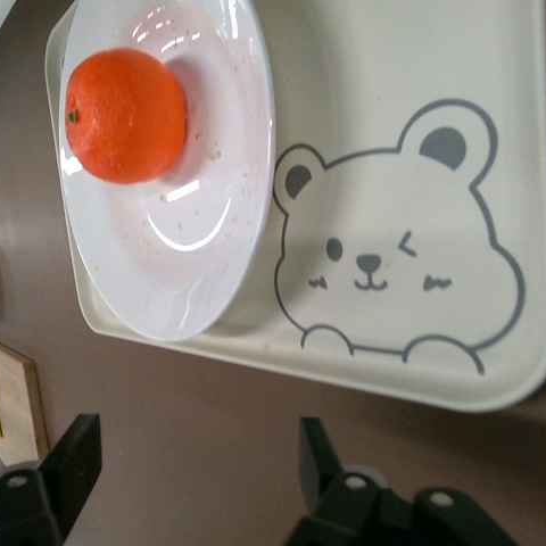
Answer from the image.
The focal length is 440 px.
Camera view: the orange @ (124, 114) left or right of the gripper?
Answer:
Left, as far as I can tell.
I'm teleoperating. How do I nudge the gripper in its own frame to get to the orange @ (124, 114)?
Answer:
Move the gripper 1.6 inches left, 5.1 inches up and 2.4 inches forward.
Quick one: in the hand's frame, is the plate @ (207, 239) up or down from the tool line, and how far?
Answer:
The TCP, moving up or down in the tool frame to center on the plate @ (207, 239), needs to go 2.7 inches up.
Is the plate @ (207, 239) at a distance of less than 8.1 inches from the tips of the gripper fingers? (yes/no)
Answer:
Yes.
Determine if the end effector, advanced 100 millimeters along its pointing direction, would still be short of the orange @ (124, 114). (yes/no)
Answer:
No.
